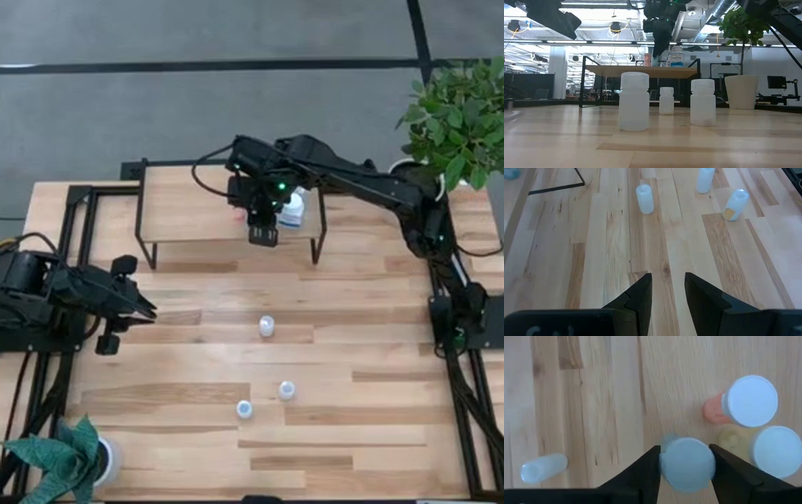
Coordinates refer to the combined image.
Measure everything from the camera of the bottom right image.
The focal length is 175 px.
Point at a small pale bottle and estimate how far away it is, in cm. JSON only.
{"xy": [544, 468], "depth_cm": 23.1}
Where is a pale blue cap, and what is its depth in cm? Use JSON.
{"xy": [687, 464], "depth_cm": 8.6}
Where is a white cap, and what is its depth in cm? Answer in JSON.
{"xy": [777, 452], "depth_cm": 9.0}
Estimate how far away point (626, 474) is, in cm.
6.8
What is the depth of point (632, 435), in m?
0.293
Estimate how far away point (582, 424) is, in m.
0.289
